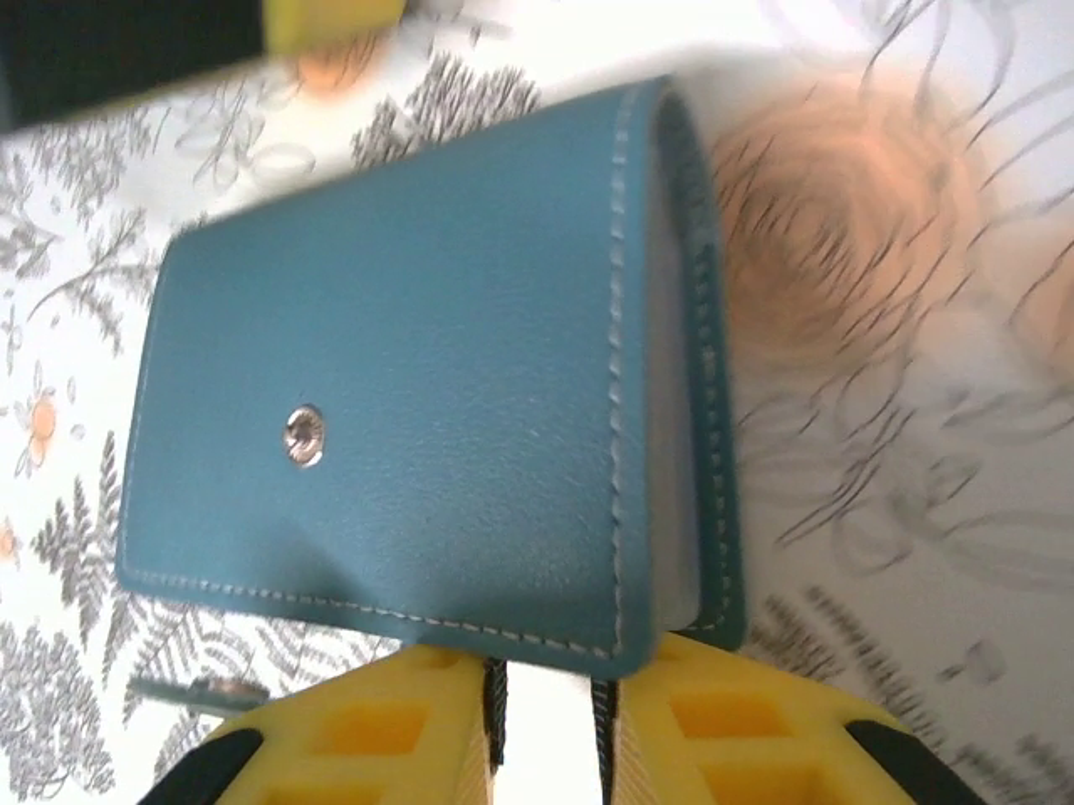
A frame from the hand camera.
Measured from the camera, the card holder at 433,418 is 8 centimetres away.
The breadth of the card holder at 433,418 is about 6 centimetres.
